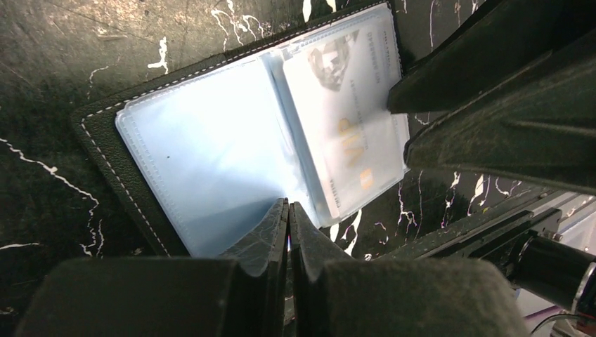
At what distance from the camera does the spot at column 90, row 117 appear (centimetres)?
Answer: 9.7
Which of these is closer to the viewer: the spot at column 231, row 187 or the spot at column 471, row 115?
Answer: spot at column 471, row 115
the depth at the spot at column 583, row 142 (centimetres)?
Answer: 10.1
What's the depth to the spot at column 186, row 58 (centimetres)?
Answer: 11.6
Work out how far the spot at column 471, row 115 is from the spot at column 186, row 58. Use centimetres.
Answer: 10.6
Of the spot at column 31, row 227 and the spot at column 458, row 71, which is a longer way from the camera?
Answer: spot at column 458, row 71
